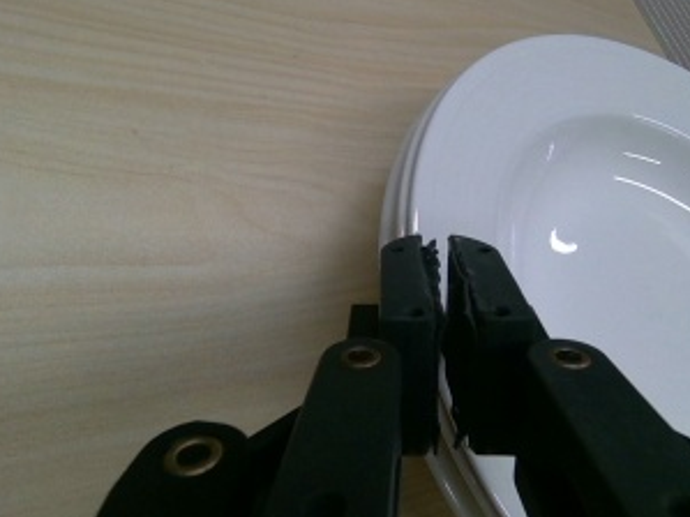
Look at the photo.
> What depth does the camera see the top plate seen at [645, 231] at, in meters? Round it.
0.19 meters
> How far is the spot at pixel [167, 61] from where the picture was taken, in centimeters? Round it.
17 centimeters
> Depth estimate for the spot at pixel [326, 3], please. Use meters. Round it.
0.22 meters
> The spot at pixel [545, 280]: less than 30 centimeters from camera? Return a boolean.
true
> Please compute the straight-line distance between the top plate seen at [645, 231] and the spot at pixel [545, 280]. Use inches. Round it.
2 inches
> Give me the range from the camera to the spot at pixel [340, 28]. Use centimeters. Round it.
22 centimeters
